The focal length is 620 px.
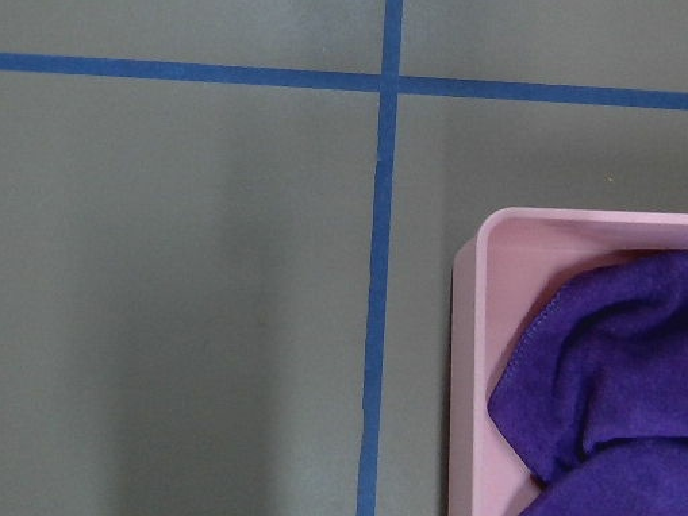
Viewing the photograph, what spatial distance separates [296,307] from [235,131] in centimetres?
10.4

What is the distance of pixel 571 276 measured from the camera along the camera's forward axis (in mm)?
342

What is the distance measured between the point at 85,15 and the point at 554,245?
0.947ft

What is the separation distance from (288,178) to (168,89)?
0.276 feet

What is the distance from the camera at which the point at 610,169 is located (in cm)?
34.8

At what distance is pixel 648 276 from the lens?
328 millimetres

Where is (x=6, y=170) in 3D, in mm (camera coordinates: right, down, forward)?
(-188, -48, 346)

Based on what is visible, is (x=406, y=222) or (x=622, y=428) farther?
(x=406, y=222)

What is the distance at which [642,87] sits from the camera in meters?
0.35

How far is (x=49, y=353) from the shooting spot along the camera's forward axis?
0.34 m

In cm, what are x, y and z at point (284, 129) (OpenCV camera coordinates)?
(-3.3, -7.2, 34.7)

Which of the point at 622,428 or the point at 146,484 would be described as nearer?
the point at 622,428

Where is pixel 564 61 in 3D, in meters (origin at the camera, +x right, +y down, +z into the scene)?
(0.124, -0.111, 0.349)

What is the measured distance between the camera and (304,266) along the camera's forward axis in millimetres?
346

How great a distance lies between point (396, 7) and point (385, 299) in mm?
165

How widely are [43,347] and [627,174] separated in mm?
337

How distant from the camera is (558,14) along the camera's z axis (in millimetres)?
349

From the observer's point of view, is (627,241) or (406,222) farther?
(406,222)

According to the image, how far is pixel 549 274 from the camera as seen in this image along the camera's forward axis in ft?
1.12

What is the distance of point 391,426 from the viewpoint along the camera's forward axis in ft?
1.13

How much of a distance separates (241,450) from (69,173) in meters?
0.18
